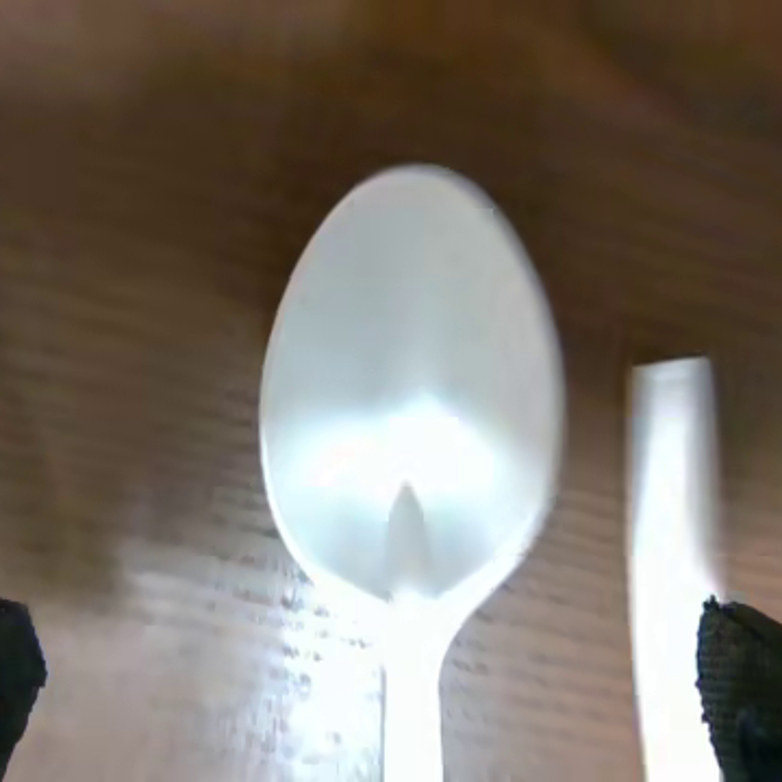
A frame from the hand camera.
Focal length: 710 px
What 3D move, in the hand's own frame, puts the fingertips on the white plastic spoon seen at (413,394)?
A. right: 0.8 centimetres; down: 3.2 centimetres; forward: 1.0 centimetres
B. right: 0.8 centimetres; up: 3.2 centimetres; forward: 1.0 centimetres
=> B.
